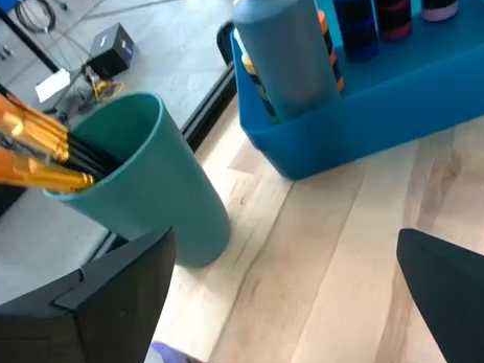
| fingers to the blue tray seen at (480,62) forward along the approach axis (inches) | 5.1 |
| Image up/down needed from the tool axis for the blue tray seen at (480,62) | up |
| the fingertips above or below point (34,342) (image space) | above |
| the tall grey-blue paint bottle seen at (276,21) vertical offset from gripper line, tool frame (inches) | up: 3.0 |
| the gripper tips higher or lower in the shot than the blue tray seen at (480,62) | lower |
